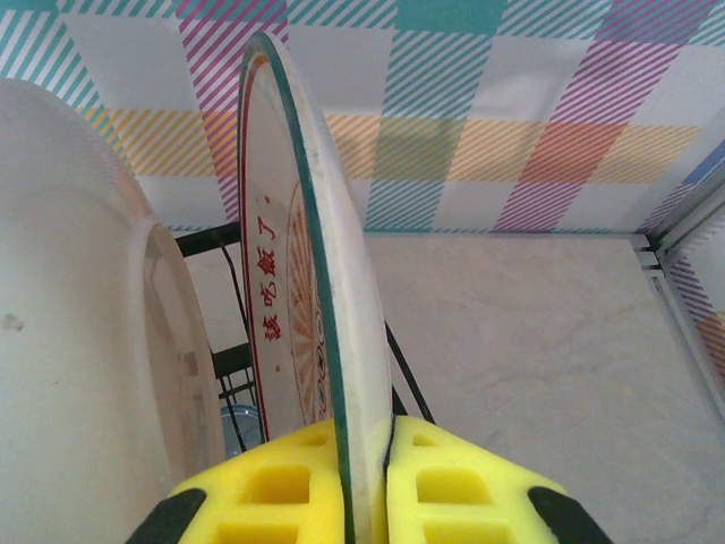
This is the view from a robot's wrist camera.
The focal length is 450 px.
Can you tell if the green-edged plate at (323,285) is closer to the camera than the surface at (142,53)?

yes

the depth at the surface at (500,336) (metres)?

0.509 m

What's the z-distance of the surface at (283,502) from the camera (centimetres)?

7.1 cm

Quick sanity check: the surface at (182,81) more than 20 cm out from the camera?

yes

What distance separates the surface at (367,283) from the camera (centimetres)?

7.3 cm

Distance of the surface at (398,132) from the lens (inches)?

18.1 in

